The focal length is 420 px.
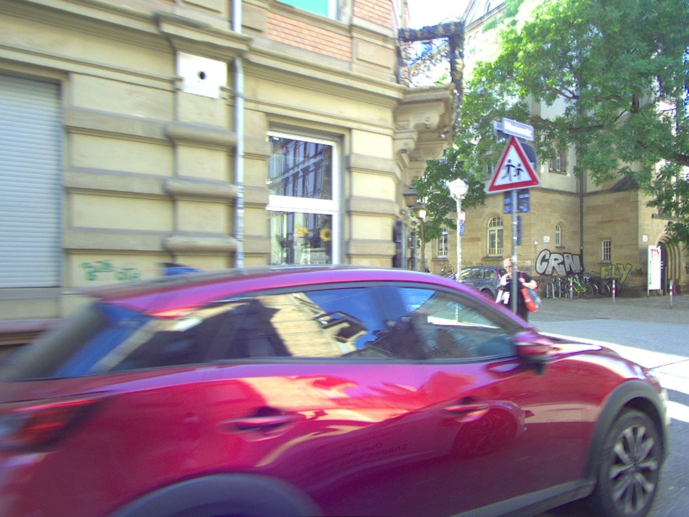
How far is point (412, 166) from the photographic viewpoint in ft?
31.3

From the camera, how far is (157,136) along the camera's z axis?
5.24 metres

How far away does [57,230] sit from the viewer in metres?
4.88

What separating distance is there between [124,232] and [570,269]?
22500mm

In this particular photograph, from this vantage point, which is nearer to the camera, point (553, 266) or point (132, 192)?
point (132, 192)

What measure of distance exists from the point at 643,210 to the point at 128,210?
920 inches

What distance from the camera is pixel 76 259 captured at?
4859 millimetres

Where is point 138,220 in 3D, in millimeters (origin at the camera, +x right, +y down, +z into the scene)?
(-2515, -441, 5188)

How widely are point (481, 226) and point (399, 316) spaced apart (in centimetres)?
2117

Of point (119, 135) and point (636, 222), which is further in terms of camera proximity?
point (636, 222)

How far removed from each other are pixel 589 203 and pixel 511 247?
4.97 meters

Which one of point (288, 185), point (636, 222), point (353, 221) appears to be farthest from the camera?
point (636, 222)

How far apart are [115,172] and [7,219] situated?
1.24m

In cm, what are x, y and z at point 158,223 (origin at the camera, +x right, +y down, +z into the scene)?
(-231, -41, 527)

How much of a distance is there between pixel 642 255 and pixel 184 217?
2253cm

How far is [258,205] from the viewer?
237 inches

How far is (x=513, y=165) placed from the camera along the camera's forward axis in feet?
19.1

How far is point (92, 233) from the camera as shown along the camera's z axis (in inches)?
192

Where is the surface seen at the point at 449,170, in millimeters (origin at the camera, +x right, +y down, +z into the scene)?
(5811, -4632, 23389)

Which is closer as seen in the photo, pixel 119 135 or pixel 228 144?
pixel 119 135

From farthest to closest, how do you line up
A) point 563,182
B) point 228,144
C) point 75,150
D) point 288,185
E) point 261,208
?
1. point 563,182
2. point 288,185
3. point 261,208
4. point 228,144
5. point 75,150

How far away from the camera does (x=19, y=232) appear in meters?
4.82

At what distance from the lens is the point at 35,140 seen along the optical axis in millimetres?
4885
